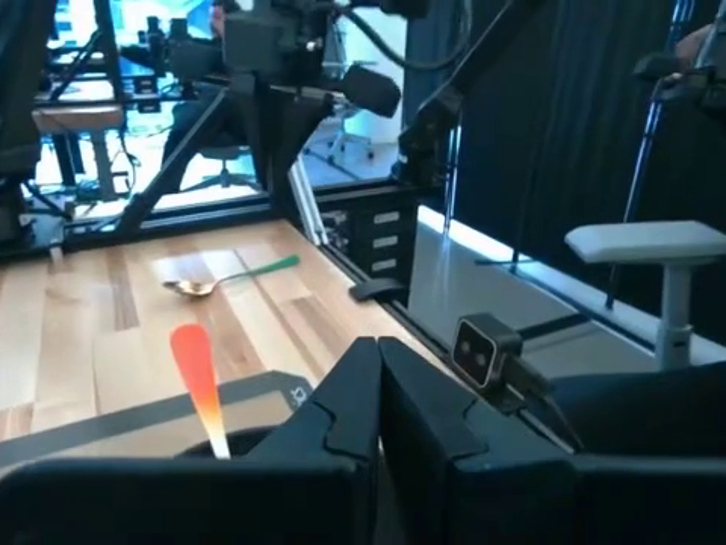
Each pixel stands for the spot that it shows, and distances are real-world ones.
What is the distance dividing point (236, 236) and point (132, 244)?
0.457 feet

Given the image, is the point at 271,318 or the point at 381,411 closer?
the point at 381,411

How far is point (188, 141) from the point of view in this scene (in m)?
0.623

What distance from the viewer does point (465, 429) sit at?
6.6 cm

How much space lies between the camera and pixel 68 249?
61.3 cm

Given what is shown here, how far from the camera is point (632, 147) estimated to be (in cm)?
182.2

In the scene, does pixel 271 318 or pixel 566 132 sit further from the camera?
pixel 566 132

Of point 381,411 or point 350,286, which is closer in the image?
point 381,411

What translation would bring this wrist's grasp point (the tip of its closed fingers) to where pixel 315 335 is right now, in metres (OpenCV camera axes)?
(-0.050, 0.040, 0.357)

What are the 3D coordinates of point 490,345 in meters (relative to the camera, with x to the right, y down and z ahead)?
(0.097, 0.056, 0.378)

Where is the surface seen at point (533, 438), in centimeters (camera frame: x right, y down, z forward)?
(2.2, 2.1, 6.4)

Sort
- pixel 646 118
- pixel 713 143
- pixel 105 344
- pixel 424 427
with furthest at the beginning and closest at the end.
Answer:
pixel 646 118 → pixel 713 143 → pixel 105 344 → pixel 424 427

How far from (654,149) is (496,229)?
2.736 ft

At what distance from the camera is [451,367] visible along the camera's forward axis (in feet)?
1.407

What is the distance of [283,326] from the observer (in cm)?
48.1

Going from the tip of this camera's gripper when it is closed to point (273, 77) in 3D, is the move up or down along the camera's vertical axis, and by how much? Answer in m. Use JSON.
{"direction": "up", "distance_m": 0.175}

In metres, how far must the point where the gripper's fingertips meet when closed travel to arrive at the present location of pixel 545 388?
0.291

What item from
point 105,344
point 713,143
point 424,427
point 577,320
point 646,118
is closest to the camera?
point 424,427

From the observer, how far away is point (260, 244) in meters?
0.656

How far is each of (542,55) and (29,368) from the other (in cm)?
215.6

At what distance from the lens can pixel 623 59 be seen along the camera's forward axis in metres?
1.779

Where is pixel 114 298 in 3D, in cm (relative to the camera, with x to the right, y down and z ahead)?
(-27.0, 2.9, 51.6)

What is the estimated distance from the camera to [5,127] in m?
0.514

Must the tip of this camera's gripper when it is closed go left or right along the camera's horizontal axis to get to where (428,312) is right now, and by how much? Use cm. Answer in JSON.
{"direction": "right", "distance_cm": 25.9}

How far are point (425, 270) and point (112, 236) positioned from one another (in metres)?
1.831

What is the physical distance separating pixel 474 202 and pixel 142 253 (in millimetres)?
2148

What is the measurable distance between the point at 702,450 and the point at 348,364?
0.654m
